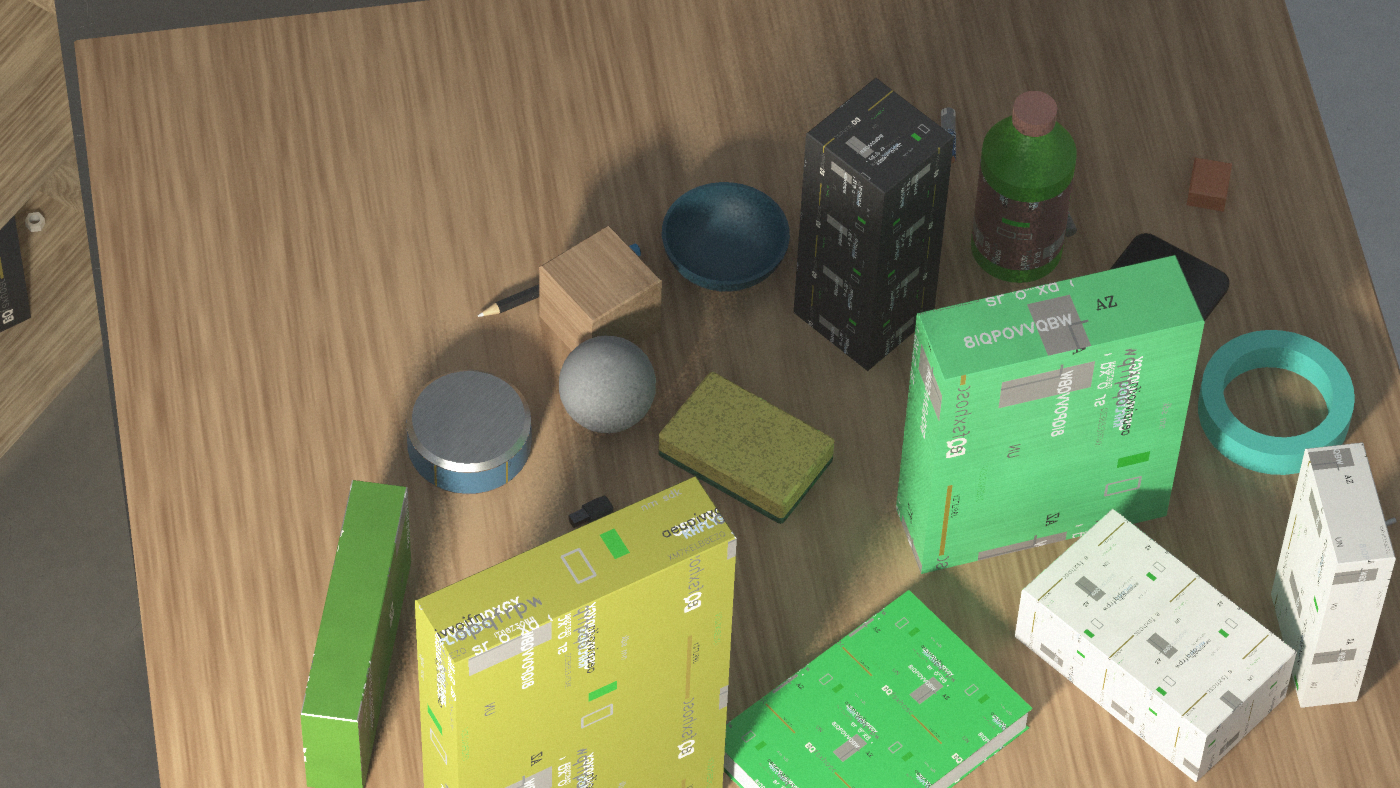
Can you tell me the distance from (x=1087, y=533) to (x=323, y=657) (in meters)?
0.516

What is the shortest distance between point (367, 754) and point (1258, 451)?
0.646 meters

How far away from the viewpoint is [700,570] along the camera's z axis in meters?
2.746

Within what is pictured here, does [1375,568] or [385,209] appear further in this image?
[385,209]

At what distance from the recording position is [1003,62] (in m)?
3.352

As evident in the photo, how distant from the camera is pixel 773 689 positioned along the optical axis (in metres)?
3.011

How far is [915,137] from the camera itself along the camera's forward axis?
3.050 meters

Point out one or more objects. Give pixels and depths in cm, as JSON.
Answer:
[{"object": "box", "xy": [1154, 644], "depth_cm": 299.7}, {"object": "plug", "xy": [591, 511], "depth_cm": 310.4}]

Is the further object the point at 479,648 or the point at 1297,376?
the point at 1297,376

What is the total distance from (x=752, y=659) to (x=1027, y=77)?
1.776ft

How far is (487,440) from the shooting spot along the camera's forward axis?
10.191ft

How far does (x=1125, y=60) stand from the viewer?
3356 millimetres

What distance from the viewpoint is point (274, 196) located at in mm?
3265

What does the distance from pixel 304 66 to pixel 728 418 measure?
447mm

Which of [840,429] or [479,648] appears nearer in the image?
[479,648]

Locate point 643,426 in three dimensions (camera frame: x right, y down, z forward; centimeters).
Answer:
(-3.9, 2.2, 315.9)

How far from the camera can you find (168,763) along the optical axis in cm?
299.6

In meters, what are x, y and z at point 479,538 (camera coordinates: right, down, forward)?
(-0.149, 0.098, 3.102)
